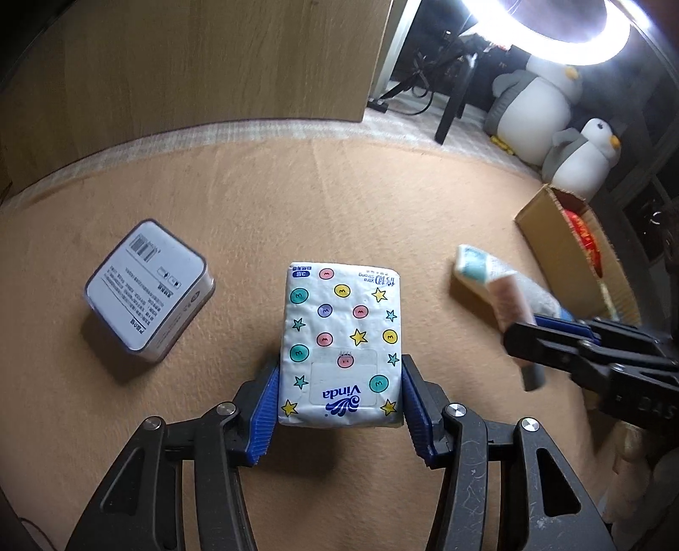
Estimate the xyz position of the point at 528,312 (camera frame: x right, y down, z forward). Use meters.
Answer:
(0.091, 0.016, 0.102)

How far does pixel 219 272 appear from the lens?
165 millimetres

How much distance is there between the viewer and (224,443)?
0.06 meters

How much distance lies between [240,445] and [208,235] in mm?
155

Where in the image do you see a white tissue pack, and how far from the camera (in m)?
(340,344), 0.104 m

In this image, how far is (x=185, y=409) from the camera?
4.64 inches

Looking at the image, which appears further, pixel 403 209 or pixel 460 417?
pixel 403 209

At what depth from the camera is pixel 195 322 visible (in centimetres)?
14.5

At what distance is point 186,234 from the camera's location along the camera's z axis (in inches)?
6.80

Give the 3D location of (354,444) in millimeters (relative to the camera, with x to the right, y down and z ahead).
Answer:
(9, 97, 129)

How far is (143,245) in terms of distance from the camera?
5.27 inches

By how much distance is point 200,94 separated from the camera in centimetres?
21.7

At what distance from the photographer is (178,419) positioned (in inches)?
4.48

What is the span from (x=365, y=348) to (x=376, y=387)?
0.65 inches

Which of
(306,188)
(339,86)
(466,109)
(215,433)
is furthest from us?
(466,109)

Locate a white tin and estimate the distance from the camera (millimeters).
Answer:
(146, 289), 122 millimeters

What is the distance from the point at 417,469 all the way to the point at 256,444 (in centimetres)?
11.7

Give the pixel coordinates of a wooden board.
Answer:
(191, 63)

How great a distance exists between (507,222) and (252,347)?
0.30m

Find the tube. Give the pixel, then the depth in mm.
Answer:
(508, 304), 107 mm

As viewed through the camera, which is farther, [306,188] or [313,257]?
[306,188]
